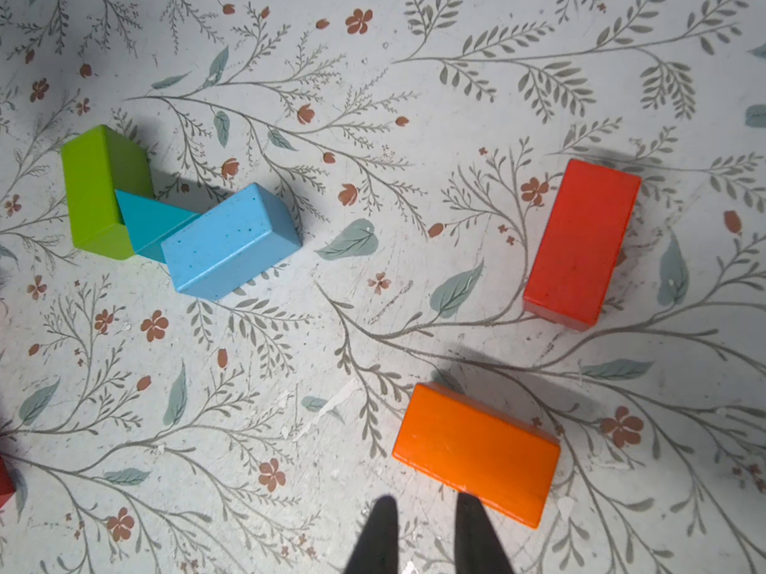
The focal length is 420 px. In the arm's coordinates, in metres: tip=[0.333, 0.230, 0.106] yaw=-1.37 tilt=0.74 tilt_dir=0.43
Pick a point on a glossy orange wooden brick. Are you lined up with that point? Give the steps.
Glossy orange wooden brick: at (475, 453)
Going straight down, the gripper lands at: (467, 473)
Offset right in the image ≈ 0.003 m
Offset up in the image ≈ 0.006 m
Image right, in the arm's axes = (cos(yaw), sin(yaw)) = (cos(-1.37), sin(-1.37)) = (0.199, -0.980)
Image up, in the arm's axes = (-sin(yaw), cos(yaw)) = (0.980, 0.199)
Move = offset right × image right + offset up × image up = 0.003 × (0.199, -0.980) + 0.006 × (0.980, 0.199) = (0.006, -0.002) m
Goal = tip + move = (0.333, 0.230) + (0.006, -0.002) = (0.339, 0.228) m
Length of the move = √(0.006² + (-0.002)²) = 0.006 m
Lined up (within 0.02 m)? 0.006 < 0.02, so yes
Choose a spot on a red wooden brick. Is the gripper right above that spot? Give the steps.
Red wooden brick: at (582, 243)
Going straight down, the gripper lands at: (467, 473)
Offset right in the image ≈ 0.047 m
Offset up in the image ≈ 0.082 m
Image right, in the arm's axes = (cos(yaw), sin(yaw)) = (cos(-1.37), sin(-1.37)) = (0.199, -0.980)
Image up, in the arm's axes = (-sin(yaw), cos(yaw)) = (0.980, 0.199)
Move = offset right × image right + offset up × image up = 0.047 × (0.199, -0.980) + 0.082 × (0.980, 0.199) = (0.090, -0.030) m
Goal = tip + move = (0.333, 0.230) + (0.090, -0.030) = (0.423, 0.200) m
Length of the move = √(0.090² + (-0.030)²) = 0.095 m
Lined up (within 0.02 m)? 0.095 ≥ 0.02, so no
